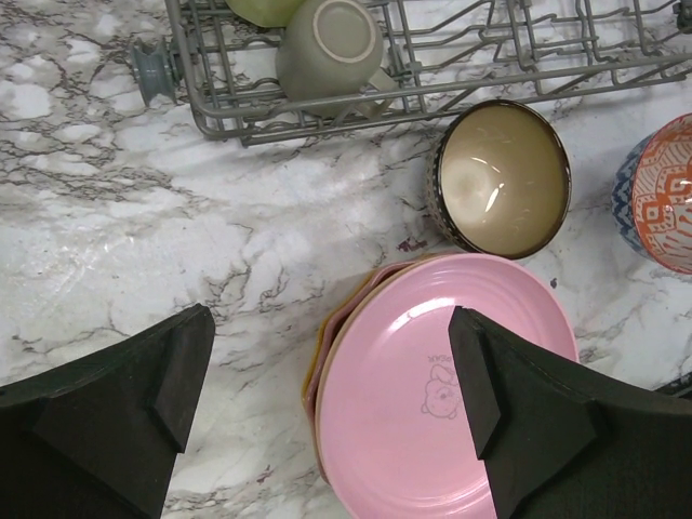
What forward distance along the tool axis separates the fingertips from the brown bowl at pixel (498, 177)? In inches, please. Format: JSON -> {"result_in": 7.7}
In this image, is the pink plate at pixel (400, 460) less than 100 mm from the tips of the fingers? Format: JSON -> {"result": false}
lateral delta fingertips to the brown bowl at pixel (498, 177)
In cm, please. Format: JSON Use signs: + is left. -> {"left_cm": -12.9}
